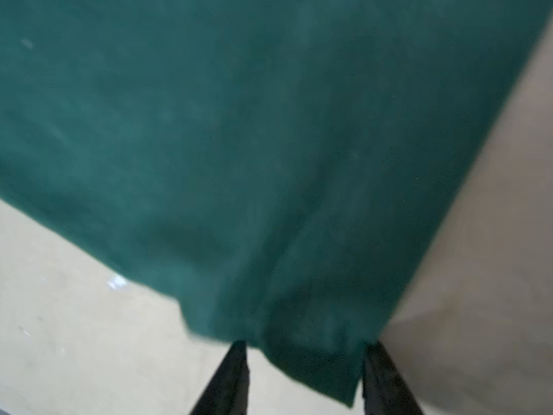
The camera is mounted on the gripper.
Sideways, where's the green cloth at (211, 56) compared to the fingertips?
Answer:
left: 2.1 cm
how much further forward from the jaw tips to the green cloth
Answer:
2.1 cm
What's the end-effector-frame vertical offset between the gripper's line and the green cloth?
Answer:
up: 7.3 cm
